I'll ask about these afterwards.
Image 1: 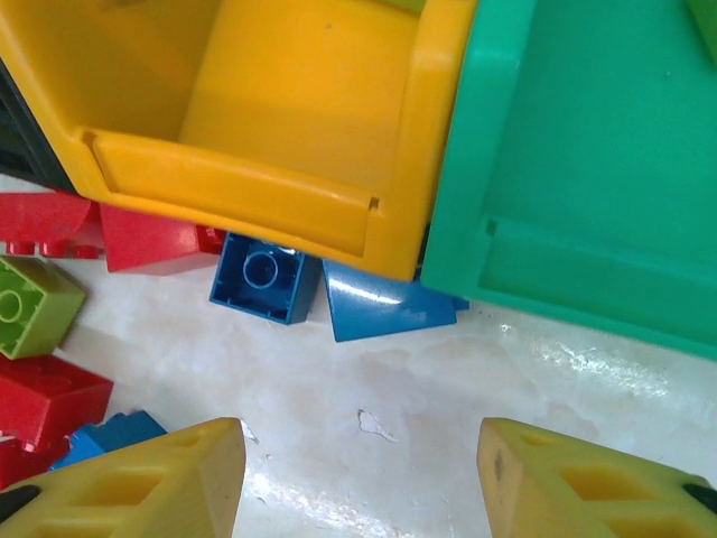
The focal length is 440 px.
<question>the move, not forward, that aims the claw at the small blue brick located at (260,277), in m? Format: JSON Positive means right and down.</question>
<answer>{"right_m": -0.036, "down_m": -0.001}</answer>
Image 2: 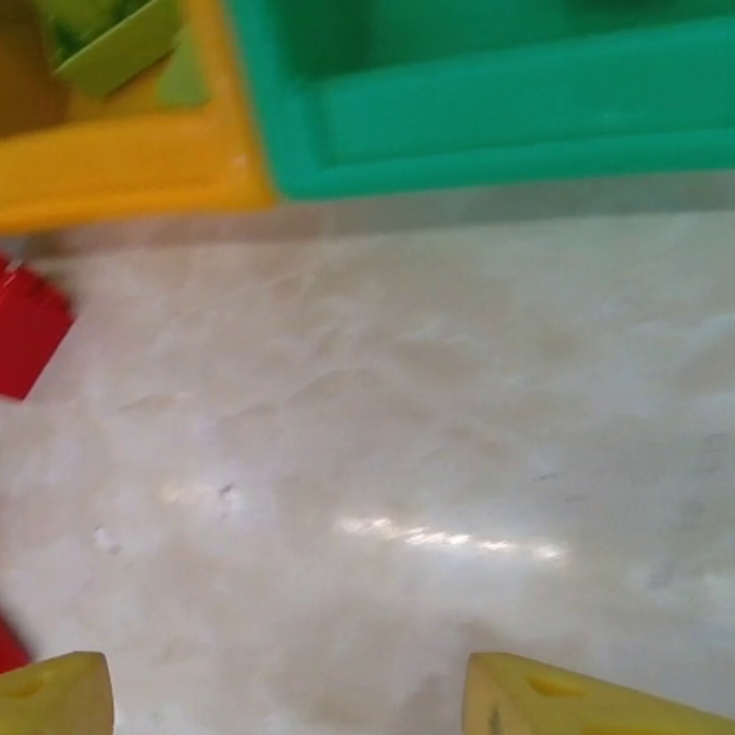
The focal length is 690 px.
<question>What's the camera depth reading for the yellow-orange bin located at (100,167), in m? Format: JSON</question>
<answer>{"estimate_m": 0.199}</answer>
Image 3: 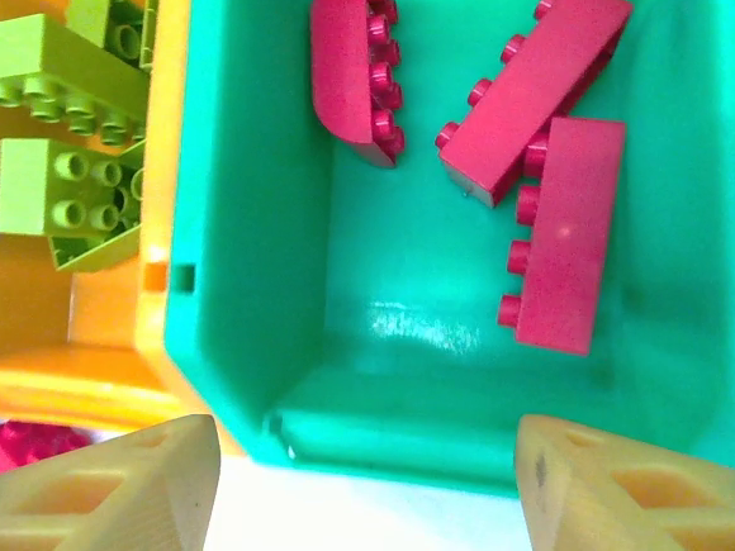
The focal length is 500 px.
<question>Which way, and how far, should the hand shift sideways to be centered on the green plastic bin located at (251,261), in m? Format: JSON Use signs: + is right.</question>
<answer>{"right_m": -0.030}</answer>
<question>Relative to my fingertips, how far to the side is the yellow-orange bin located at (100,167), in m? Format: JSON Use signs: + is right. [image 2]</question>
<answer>{"right_m": -0.053}</answer>
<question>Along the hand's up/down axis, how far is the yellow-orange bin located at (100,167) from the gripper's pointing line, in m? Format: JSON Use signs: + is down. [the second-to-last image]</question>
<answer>{"down_m": -0.054}</answer>
